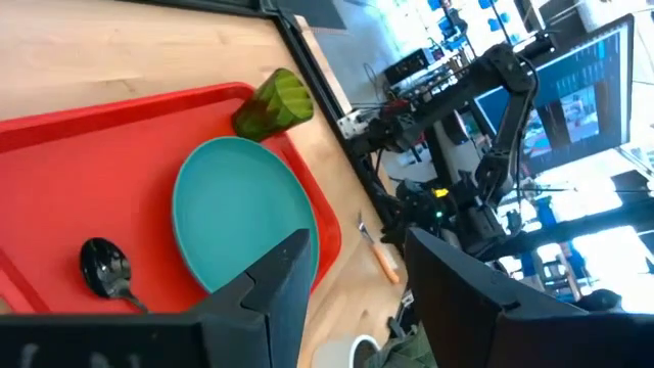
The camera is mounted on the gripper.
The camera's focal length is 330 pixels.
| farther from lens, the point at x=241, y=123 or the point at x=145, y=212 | the point at x=241, y=123 |
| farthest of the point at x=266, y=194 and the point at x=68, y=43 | the point at x=266, y=194 |
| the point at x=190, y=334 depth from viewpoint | 1.4 in |
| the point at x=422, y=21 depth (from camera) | 179.6 in |
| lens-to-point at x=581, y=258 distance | 158.4 in |
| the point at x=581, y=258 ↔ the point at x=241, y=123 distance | 192.0 in |
